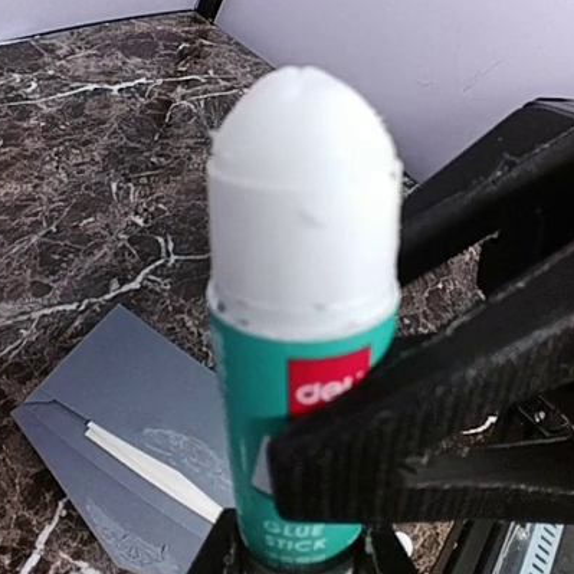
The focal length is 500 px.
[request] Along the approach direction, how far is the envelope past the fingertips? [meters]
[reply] Roughly 0.200 metres
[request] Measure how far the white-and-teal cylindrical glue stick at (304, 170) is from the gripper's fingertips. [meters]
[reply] Roughly 0.078 metres
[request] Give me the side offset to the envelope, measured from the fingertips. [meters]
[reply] Left by 0.116 metres
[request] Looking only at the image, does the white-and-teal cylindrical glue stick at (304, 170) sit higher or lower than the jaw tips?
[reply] Higher
